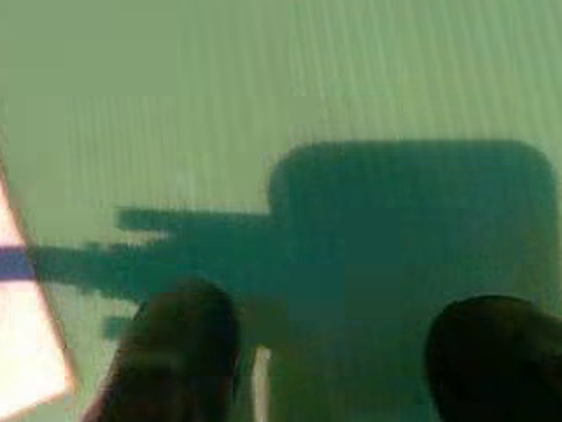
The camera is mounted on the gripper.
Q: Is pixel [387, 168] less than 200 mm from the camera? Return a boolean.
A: True
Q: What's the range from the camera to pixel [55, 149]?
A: 12.7 cm
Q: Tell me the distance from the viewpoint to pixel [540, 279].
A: 11.4 cm
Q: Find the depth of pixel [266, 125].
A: 12.6 cm
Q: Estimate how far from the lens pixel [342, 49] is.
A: 12.9 cm
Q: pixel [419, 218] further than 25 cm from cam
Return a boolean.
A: False
